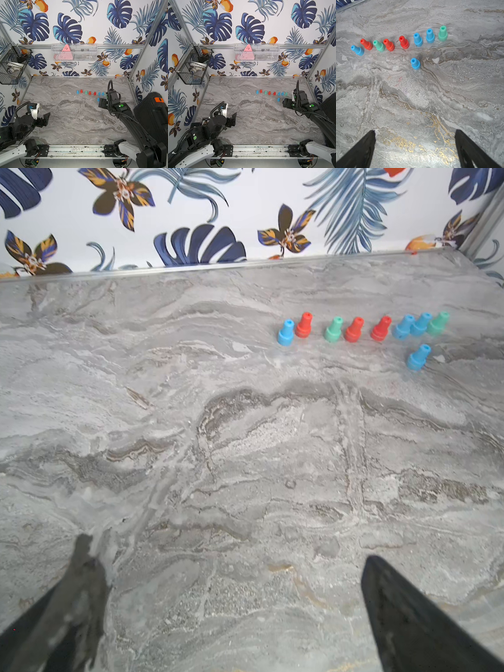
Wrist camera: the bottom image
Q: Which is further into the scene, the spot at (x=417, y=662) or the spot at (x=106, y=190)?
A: the spot at (x=106, y=190)
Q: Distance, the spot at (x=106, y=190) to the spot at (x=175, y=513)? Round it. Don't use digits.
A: fifty-three centimetres
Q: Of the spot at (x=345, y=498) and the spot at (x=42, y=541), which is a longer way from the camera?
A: the spot at (x=345, y=498)
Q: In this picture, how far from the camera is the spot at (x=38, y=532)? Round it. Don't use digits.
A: thirty-one centimetres
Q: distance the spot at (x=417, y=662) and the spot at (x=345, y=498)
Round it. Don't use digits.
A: thirty-one centimetres
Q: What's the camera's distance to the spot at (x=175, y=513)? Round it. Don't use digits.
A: thirty-four centimetres
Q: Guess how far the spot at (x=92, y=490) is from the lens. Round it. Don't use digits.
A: thirty-four centimetres
